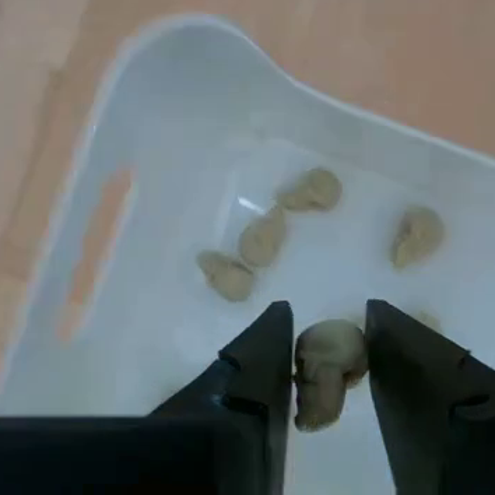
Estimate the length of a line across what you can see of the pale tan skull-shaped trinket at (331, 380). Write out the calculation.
Actual size: about 2.1 cm
Opposite edges: (331, 319), (331, 424)
Apparent size = 424 - 319 = 105 px
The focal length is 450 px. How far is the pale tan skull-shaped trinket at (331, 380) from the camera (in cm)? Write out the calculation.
Distance = focal length * actual size / apparent size = 450 * 2.1 / 105 = 9.0 cm
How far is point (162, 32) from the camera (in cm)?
19.0
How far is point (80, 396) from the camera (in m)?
0.20
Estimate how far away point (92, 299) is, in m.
0.19
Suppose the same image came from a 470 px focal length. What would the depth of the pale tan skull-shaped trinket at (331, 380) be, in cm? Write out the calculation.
Distance = focal length * actual size / apparent size = 470 * 2.1 / 105 = 9.4 cm
